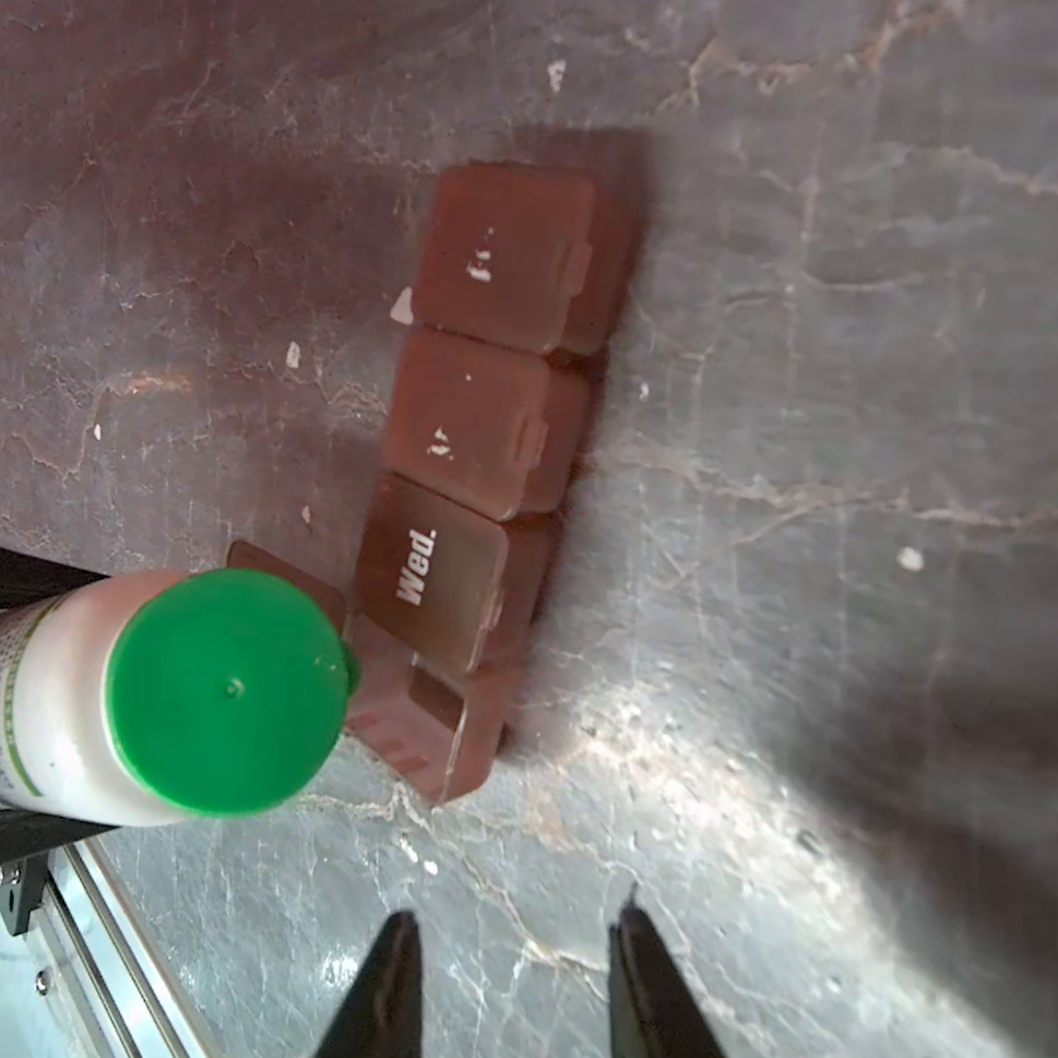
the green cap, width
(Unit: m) 0.040
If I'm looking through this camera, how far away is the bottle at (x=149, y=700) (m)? 0.123
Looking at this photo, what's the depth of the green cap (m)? 0.126
